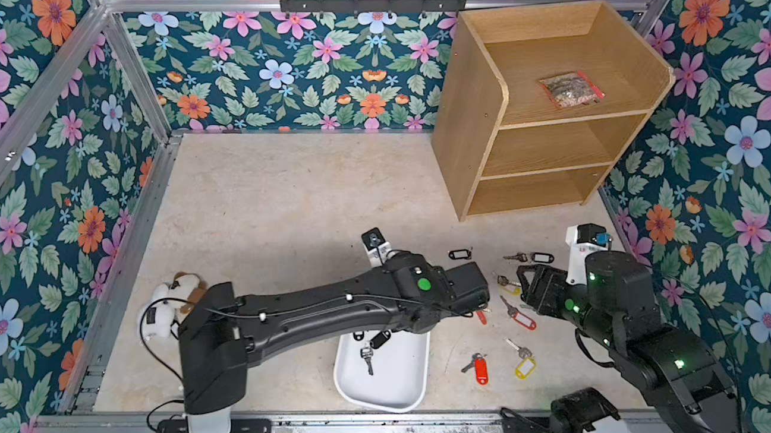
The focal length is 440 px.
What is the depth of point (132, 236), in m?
1.08
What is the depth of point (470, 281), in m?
0.57
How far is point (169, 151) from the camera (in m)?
1.22
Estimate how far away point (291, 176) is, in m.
1.14
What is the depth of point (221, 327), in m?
0.49
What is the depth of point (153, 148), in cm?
124.5
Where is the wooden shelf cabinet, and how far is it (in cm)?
(529, 111), 81.8 cm
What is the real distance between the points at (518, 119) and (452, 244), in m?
0.34
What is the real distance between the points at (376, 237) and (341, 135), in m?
0.60
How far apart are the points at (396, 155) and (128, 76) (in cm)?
71.0
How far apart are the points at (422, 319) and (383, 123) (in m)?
0.80
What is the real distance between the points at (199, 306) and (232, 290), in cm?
4.4
